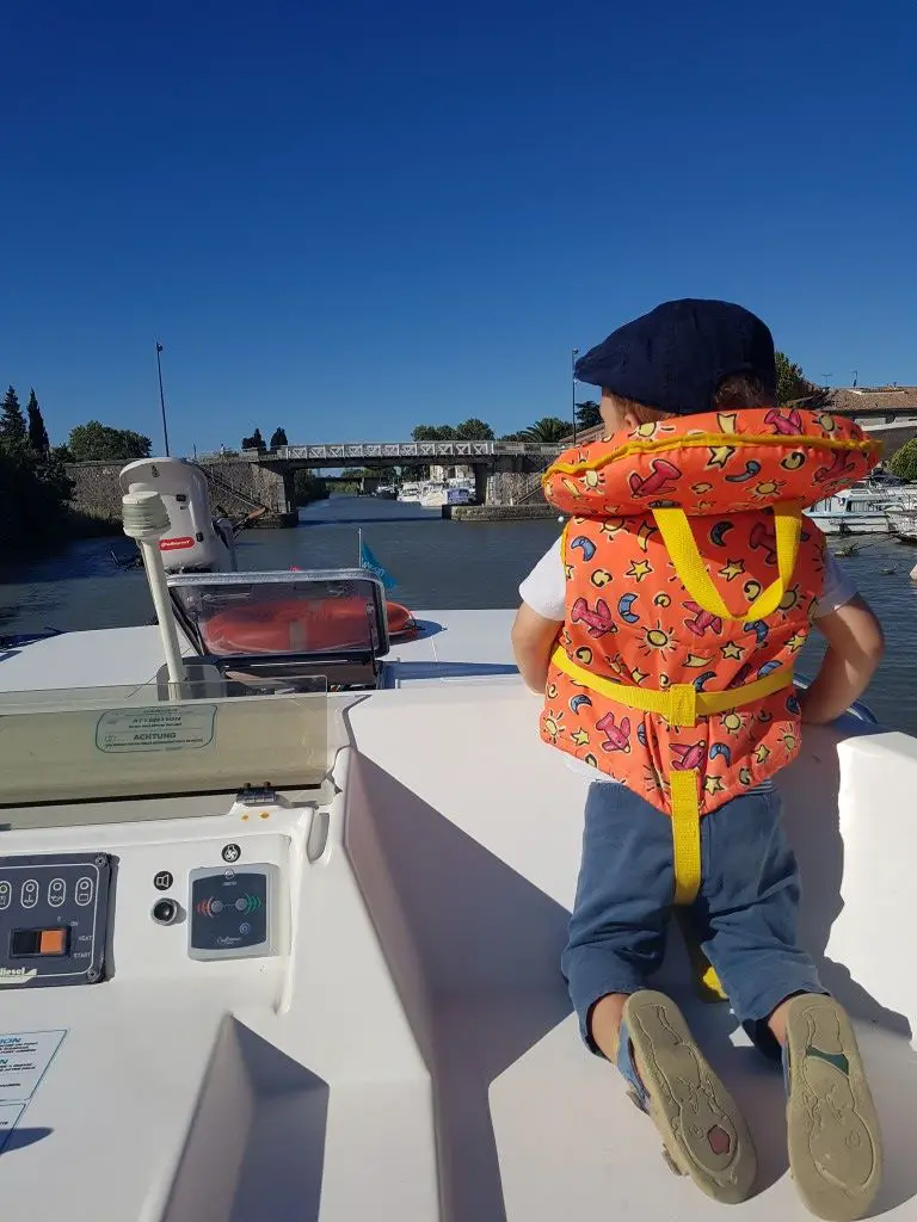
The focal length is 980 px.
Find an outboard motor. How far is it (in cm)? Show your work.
Pixel: (185, 516)
Edges: (149, 458), (220, 572)
Size in pixels = sqrt((220 - 149)^2 + (572 - 458)^2) = 134 px
True size ≈ 50.1 cm
Distance from the camera = focal length * true size / size in pixels = 980 * 50.1 / 134 = 366.4 cm
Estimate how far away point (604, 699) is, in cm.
146.1
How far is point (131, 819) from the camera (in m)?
1.48
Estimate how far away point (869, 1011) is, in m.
1.50
